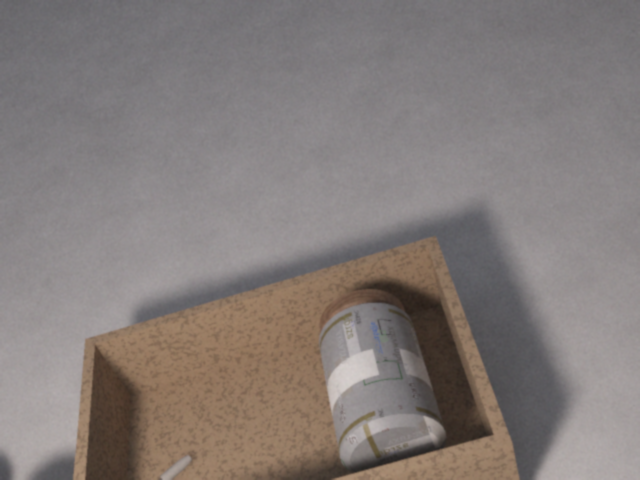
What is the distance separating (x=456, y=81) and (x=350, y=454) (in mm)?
511

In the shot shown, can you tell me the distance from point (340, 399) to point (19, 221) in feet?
1.775

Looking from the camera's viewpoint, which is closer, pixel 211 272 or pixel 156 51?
pixel 211 272

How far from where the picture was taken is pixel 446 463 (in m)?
0.545

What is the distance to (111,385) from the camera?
0.712 meters

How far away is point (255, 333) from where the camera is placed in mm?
721

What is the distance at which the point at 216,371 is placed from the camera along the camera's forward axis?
744 mm

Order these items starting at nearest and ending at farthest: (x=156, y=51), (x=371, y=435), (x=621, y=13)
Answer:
(x=371, y=435) < (x=621, y=13) < (x=156, y=51)

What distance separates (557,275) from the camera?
725mm

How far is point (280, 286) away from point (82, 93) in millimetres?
603

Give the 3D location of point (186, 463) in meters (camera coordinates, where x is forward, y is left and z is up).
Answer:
(0.676, 0.105, -0.176)

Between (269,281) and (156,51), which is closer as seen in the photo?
(269,281)

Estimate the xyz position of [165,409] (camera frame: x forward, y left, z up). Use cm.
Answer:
(72.8, 13.1, -14.4)

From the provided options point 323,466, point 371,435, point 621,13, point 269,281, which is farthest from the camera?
point 621,13

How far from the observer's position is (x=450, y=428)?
643 millimetres

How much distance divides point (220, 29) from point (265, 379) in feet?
2.070

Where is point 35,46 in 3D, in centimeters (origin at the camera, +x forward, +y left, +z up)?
(131.0, 43.4, 29.5)

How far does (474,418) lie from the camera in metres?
0.644

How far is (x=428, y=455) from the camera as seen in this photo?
54.9cm

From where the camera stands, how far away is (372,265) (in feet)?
2.256

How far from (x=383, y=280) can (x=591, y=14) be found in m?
0.483

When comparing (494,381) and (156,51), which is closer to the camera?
(494,381)

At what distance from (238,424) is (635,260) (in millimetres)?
355
